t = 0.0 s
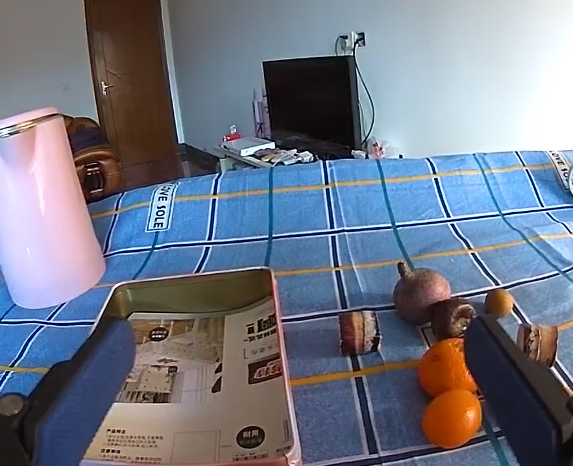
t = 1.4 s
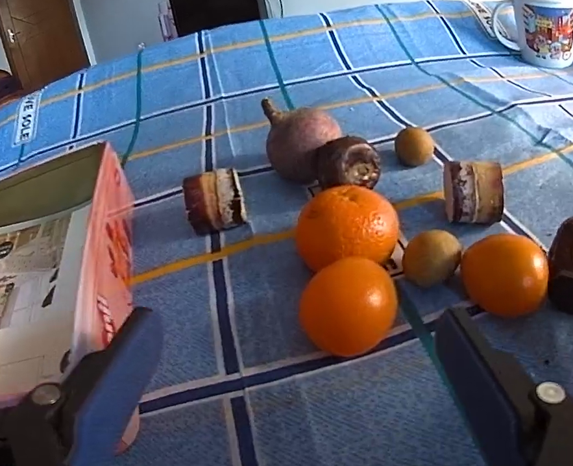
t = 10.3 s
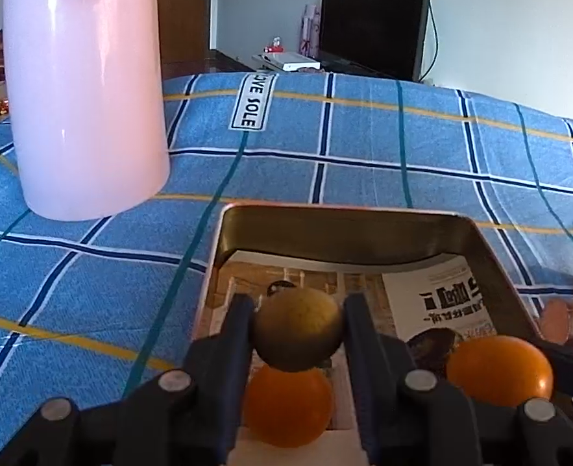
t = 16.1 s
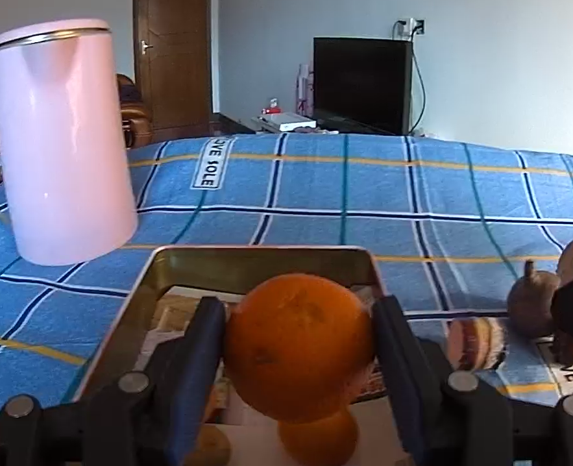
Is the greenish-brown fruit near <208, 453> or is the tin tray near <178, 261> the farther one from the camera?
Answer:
tin tray
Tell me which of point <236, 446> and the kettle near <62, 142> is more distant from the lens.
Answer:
kettle near <62, 142>
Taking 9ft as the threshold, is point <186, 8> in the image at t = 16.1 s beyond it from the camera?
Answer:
Yes
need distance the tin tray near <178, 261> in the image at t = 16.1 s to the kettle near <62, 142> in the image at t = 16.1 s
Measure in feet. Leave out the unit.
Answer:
0.5
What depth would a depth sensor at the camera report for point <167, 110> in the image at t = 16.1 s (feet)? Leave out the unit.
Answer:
13.6
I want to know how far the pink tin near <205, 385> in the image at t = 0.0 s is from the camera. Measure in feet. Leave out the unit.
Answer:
0.9
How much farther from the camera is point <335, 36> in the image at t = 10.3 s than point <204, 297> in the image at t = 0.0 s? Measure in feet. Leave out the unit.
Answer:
5.1
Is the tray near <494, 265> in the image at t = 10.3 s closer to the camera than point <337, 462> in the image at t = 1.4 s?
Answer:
No
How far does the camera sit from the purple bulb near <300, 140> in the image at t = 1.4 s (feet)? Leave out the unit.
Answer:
0.7
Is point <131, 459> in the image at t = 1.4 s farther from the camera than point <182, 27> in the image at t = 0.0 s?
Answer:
No
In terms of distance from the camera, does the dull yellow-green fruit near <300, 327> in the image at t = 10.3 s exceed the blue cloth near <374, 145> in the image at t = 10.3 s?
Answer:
No
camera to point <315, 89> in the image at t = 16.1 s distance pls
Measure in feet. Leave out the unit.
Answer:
7.1
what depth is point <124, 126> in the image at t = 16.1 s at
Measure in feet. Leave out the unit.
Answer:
9.8
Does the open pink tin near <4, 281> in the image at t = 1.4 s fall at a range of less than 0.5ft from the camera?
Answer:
No
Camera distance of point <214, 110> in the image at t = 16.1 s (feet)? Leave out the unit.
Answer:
14.5
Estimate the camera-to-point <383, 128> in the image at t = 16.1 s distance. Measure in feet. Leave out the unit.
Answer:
5.7
